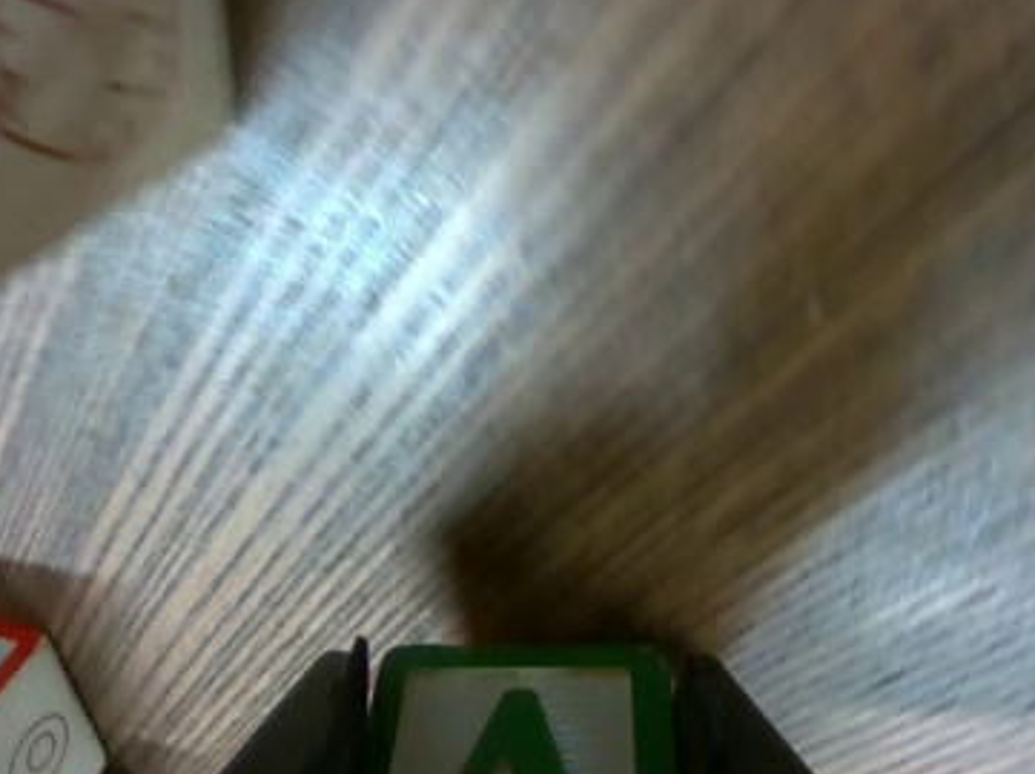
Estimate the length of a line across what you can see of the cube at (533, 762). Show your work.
True size ≈ 2.7 cm
Endpoints: (368, 762), (672, 762)
Apparent size = 672 − 368 = 304 px
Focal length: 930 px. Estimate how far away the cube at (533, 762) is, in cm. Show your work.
Distance from the camera = focal length × true size ÷ apparent size = 930 × 2.7 ÷ 304 = 8.3 cm
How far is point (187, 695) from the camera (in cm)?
13.0
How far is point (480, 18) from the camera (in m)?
0.067
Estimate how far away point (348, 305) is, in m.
0.084
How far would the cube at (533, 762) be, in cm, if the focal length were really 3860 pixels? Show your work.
Distance from the camera = focal length × true size ÷ apparent size = 3860 × 2.7 ÷ 304 = 34.3 cm
